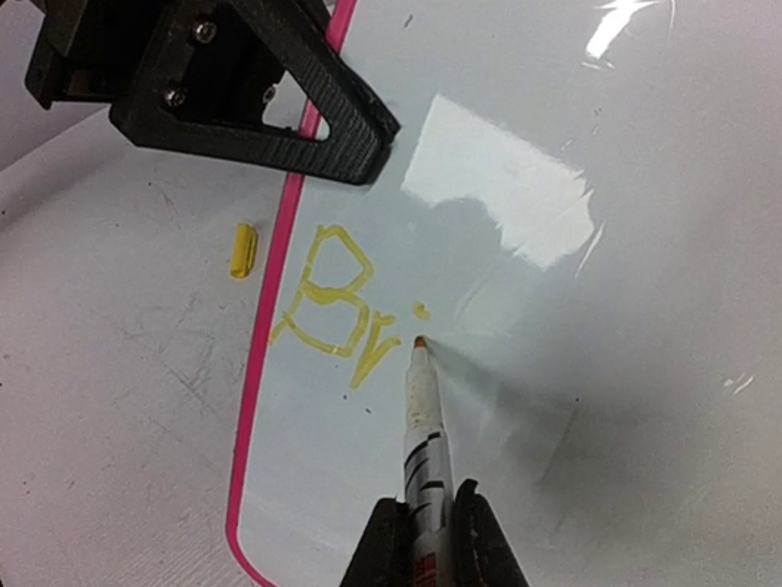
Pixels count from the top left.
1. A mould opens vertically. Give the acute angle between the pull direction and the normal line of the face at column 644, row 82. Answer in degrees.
55 deg
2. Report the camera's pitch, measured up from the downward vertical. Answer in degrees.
36 deg
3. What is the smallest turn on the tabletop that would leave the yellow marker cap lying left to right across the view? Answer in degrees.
88 deg
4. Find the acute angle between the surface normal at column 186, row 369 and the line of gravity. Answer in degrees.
0 deg
